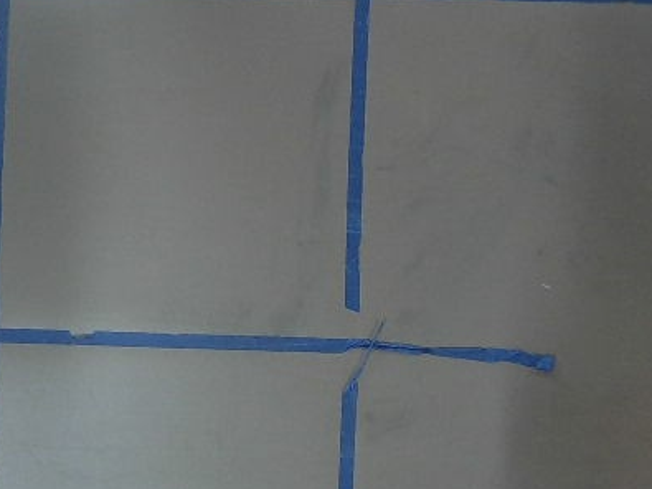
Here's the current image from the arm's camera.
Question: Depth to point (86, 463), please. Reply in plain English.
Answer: Point (86, 463) sits 50.4 centimeters from the camera.

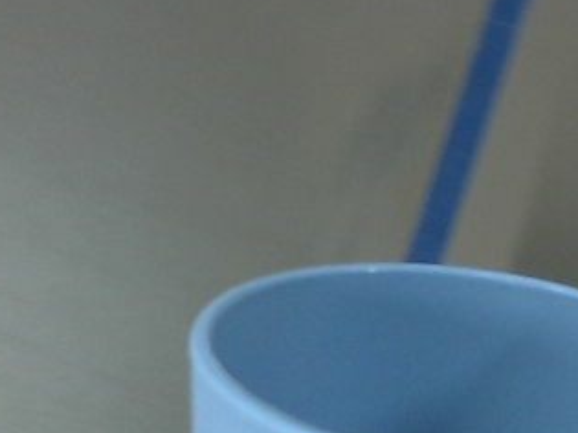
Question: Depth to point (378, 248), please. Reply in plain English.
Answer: Point (378, 248) sits 23.5 centimeters from the camera.

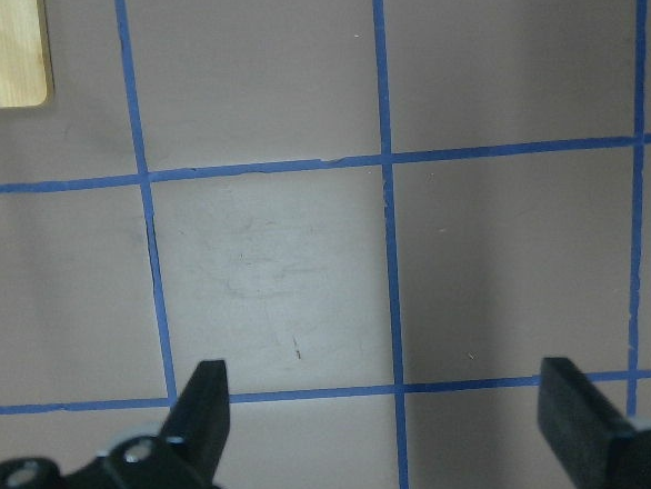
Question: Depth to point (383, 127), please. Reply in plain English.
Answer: Point (383, 127) sits 49.8 centimeters from the camera.

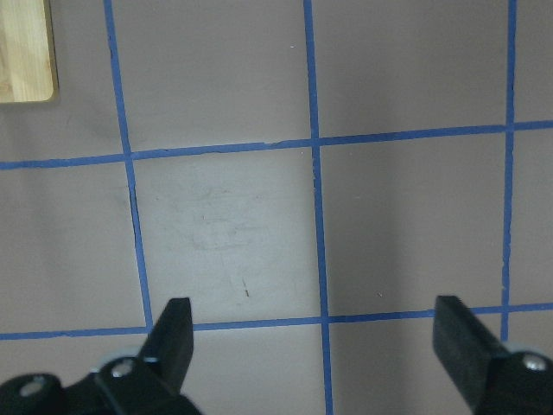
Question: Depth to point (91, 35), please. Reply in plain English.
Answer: Point (91, 35) sits 49.4 centimeters from the camera.

